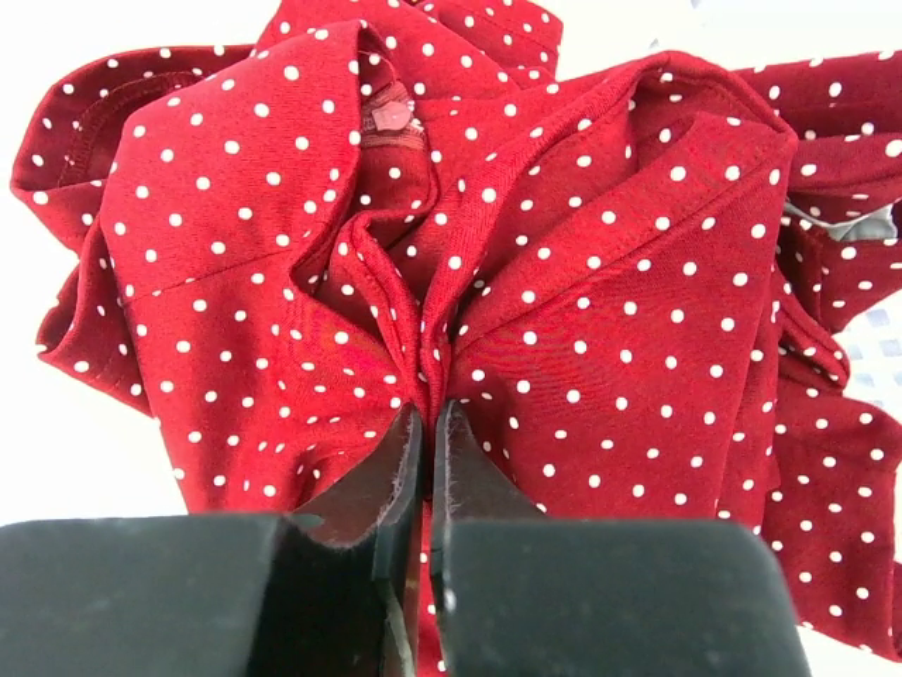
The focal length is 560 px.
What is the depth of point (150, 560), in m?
0.032
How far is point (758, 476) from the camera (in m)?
0.155
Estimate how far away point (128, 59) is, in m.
0.179
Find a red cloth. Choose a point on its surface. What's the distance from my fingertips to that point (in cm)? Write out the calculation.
Where the fingertips would meet: pixel (434, 414), depth ≈ 14.9 cm
Red cloth: pixel (546, 254), depth ≈ 13.0 cm
Ahead = object depth - fingertip depth = 13.0 - 14.9 = -1.9 cm
Right of the fingertips ≈ 2.7 cm
Down from the fingertips ≈ -4.0 cm
Total distance = √(ahead² + right² + down²) = √((-1.9)² + 2.7² + (-4.0)²) = 5.2 cm
